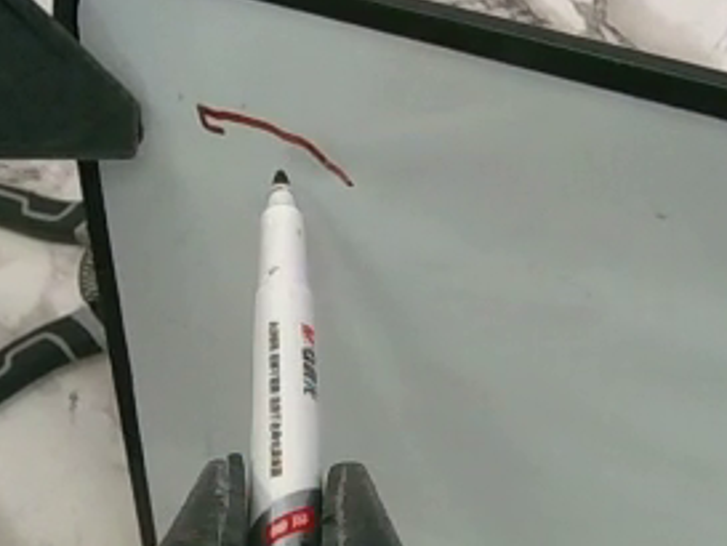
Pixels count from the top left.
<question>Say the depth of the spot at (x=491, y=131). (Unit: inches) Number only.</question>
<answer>6.9</answer>
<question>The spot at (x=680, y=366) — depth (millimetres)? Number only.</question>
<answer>180</answer>
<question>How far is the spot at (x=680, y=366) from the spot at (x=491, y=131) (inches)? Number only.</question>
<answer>2.0</answer>
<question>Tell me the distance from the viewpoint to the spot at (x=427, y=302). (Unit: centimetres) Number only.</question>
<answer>20.4</answer>
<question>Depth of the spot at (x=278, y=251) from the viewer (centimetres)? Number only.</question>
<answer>17.3</answer>
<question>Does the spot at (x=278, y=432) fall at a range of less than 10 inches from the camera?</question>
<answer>yes</answer>
